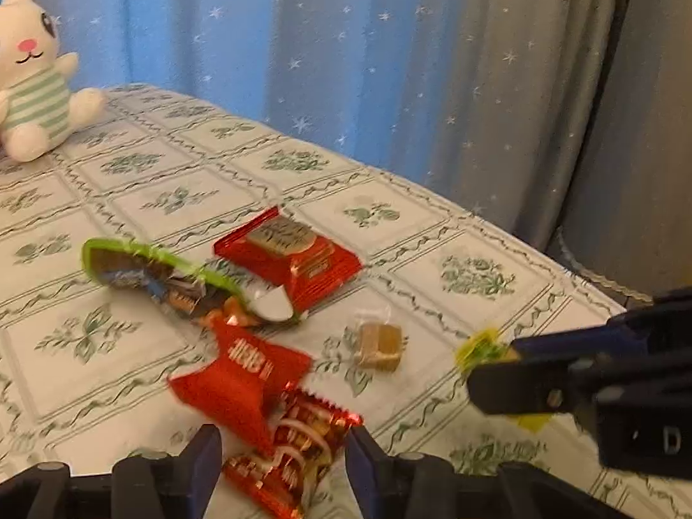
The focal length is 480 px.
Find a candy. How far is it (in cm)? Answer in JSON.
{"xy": [310, 433], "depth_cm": 17.1}
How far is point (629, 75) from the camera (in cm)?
72.8
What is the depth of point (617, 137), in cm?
82.3
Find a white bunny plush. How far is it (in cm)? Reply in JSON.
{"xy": [5, 64], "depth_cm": 31.7}
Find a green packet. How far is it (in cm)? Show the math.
Position in the image: (196, 292)
Edge pixels: (174, 310), (194, 264)
Size in pixels = √((194 - 174)² + (310 - 264)²) = 50 px
True size ≈ 2.5 cm
Depth = focal length · true size / size in pixels = 480 · 2.5 / 50 = 24.0 cm
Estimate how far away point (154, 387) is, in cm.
20.4
